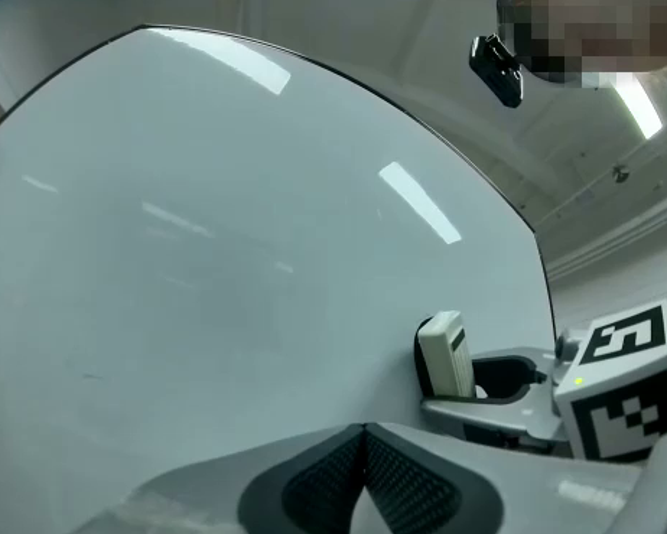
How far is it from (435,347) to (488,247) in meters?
0.309

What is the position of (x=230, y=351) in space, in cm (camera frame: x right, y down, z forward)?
(-7.5, 5.7, 14.1)

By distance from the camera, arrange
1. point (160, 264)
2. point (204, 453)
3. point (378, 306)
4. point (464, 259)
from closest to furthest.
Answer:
point (204, 453) < point (160, 264) < point (378, 306) < point (464, 259)

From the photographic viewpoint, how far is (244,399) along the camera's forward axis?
13.0 cm

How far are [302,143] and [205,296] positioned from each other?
21.3 cm

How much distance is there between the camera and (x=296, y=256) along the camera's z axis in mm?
194

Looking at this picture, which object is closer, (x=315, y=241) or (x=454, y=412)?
(x=454, y=412)

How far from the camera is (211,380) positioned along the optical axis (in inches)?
5.04

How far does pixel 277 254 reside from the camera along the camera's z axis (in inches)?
7.39

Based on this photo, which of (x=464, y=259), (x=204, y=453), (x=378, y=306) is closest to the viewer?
(x=204, y=453)

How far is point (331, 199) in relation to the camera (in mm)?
239

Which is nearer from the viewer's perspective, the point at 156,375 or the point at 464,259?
the point at 156,375

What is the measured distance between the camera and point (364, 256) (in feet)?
0.735

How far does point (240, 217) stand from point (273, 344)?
0.113 m

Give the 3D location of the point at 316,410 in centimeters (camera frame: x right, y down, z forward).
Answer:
(-1.5, 10.9, 14.4)

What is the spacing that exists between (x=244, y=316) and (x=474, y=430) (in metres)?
0.198

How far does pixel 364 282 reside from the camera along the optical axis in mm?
211

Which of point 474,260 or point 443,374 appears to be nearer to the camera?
point 443,374

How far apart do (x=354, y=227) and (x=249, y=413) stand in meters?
0.198

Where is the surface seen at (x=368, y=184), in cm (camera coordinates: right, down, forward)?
(4.4, -10.8, 27.7)

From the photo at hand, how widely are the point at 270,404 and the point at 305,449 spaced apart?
83 millimetres

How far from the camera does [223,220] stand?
181 mm

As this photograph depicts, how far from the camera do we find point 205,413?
0.385 ft
